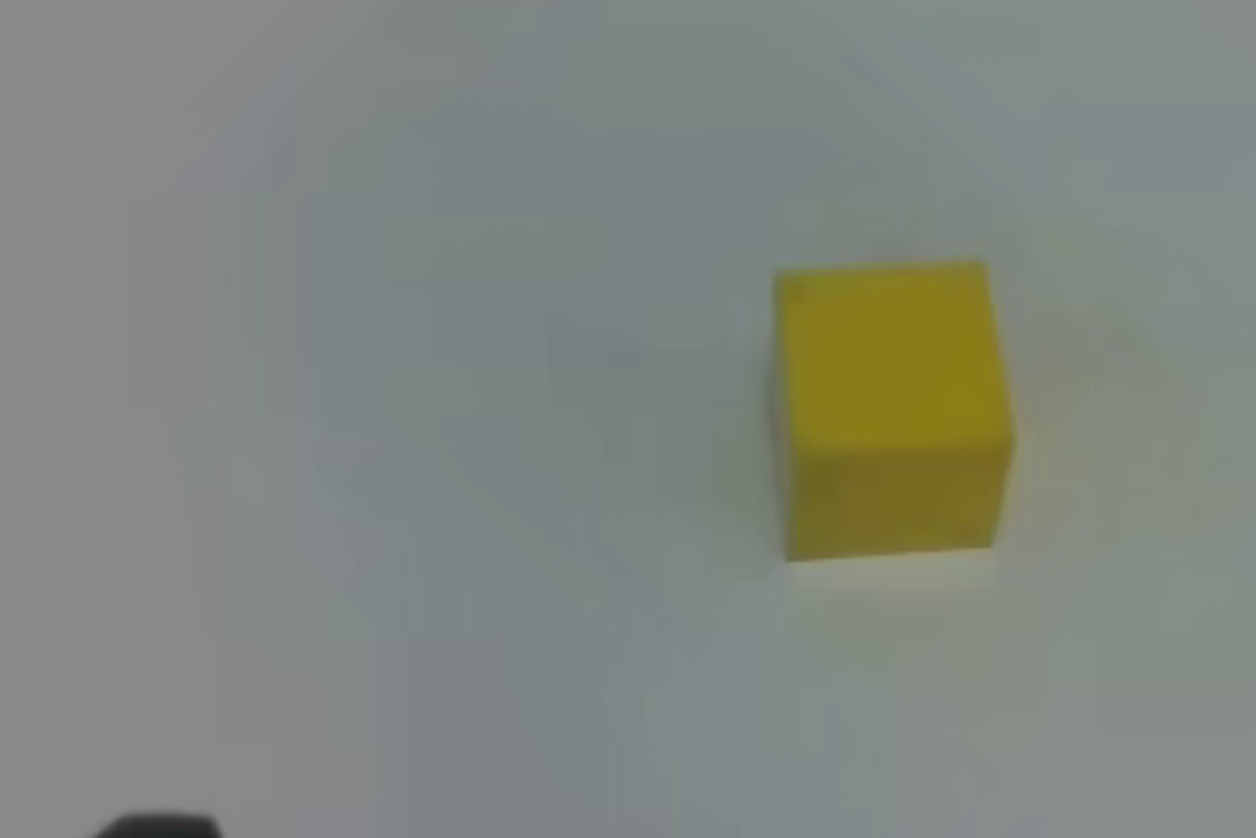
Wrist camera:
the small yellow cube real width: 41 mm
viewer distance to the small yellow cube: 362 mm
